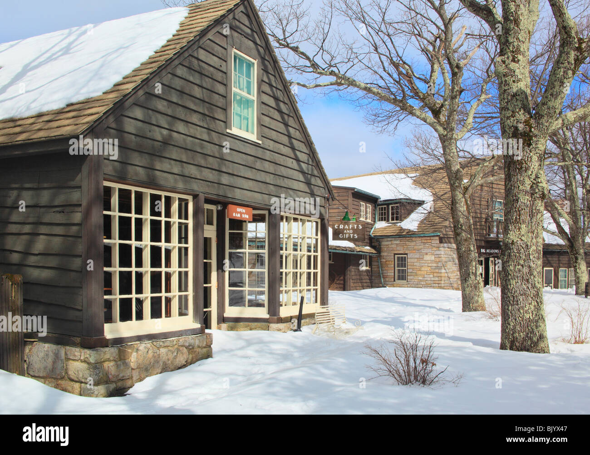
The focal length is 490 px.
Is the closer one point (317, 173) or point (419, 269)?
point (317, 173)

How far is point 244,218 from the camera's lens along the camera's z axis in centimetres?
1012

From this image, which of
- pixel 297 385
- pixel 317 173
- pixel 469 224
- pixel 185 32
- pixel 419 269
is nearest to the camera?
pixel 297 385

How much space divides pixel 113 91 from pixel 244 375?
15.6ft

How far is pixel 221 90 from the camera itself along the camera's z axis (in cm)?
946

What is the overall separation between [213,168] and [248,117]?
1949 mm

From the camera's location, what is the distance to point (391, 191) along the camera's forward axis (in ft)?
98.9

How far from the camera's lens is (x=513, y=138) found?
841 centimetres

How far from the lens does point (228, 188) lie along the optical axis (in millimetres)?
9555

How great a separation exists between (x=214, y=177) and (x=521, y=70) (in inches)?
228

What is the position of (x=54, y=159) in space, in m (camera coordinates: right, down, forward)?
(-3.37, -0.95, 6.81)

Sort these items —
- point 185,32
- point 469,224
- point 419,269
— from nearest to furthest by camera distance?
1. point 185,32
2. point 469,224
3. point 419,269

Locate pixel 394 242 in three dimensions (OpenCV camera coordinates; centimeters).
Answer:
(572, 89, 2797)

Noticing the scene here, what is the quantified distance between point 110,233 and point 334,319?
636 centimetres

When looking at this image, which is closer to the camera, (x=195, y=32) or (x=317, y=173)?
(x=195, y=32)

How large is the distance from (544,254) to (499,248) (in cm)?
577

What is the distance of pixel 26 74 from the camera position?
30.3 ft

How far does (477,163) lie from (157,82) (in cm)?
1571

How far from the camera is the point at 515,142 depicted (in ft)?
27.5

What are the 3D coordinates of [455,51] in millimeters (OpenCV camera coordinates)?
(5201, -5723, 15727)

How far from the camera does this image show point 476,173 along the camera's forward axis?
16.3 m

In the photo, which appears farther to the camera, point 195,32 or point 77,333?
point 195,32

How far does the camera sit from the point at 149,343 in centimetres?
726
